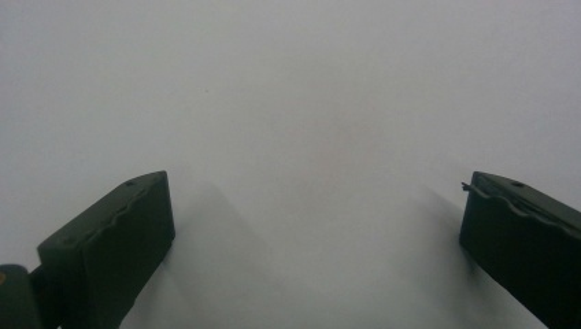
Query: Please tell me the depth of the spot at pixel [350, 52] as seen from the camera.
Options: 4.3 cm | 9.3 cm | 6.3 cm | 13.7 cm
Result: 13.7 cm
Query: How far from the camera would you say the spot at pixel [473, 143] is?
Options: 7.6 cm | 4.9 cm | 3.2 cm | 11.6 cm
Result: 11.6 cm
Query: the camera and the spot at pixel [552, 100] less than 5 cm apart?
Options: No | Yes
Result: No
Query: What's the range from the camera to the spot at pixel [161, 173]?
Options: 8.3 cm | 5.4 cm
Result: 8.3 cm
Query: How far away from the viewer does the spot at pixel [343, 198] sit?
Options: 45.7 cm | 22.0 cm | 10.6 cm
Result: 10.6 cm
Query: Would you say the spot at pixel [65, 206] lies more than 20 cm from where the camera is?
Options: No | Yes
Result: No
